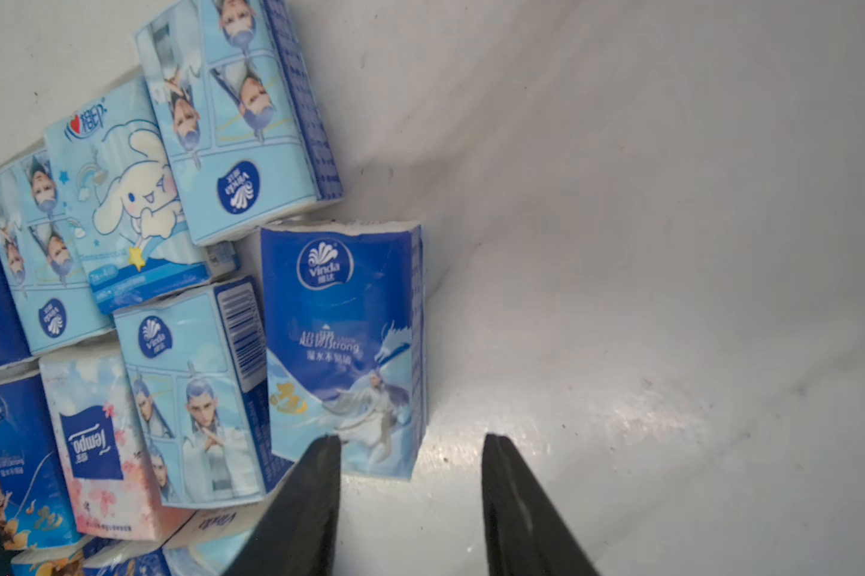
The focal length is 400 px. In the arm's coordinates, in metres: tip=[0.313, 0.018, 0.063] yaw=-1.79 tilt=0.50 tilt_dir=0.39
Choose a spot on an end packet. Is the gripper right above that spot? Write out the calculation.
End packet: at (348, 349)
Going straight down, the gripper lands at: (454, 373)
Offset right in the image ≈ -0.023 m
Offset up in the image ≈ 0.019 m
Image right, in the arm's axes = (cos(yaw), sin(yaw)) = (cos(-1.79), sin(-1.79)) = (-0.217, -0.976)
Image up, in the arm's axes = (-sin(yaw), cos(yaw)) = (0.976, -0.217)
Move = offset right × image right + offset up × image up = -0.023 × (-0.217, -0.976) + 0.019 × (0.976, -0.217) = (0.024, 0.018) m
Goal = tip + move = (0.313, 0.018) + (0.024, 0.018) = (0.337, 0.036) m
Length of the move = √(0.024² + 0.018²) = 0.030 m
Lined up (within 0.02 m)? 0.030 ≥ 0.02, so no
